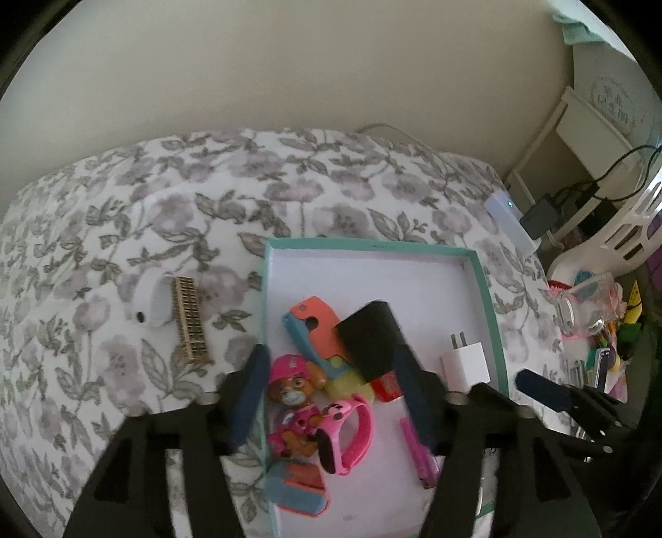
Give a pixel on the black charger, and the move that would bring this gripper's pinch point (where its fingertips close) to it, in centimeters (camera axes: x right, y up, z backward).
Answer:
(370, 339), offset (3.0, -0.6, -5.2)

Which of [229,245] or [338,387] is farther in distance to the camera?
[229,245]

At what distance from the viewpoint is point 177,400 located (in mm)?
181

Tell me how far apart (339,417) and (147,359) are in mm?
185

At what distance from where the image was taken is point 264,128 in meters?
0.381

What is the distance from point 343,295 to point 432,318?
9.6 centimetres

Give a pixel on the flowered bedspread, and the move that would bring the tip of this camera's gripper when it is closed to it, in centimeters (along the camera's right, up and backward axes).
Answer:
(124, 231), offset (-26.1, 10.1, -10.9)

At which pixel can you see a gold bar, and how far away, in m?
(190, 323), 0.197 m

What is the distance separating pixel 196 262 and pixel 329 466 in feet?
0.742

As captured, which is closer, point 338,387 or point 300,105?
point 338,387

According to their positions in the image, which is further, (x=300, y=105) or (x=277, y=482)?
(x=300, y=105)

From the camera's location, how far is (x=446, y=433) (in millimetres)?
64

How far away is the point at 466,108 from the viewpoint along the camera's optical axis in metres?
0.342

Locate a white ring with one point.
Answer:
[151, 300]

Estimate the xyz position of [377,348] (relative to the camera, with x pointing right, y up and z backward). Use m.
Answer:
(0.035, -0.047, -0.180)

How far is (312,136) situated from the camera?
13.97 inches

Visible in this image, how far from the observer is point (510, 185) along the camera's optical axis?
0.466 m

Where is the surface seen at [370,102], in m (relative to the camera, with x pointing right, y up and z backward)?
(0.071, 0.313, -0.353)

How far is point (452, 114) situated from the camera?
1.180 ft

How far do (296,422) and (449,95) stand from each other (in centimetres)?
52.6

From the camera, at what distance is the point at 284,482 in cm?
11.4
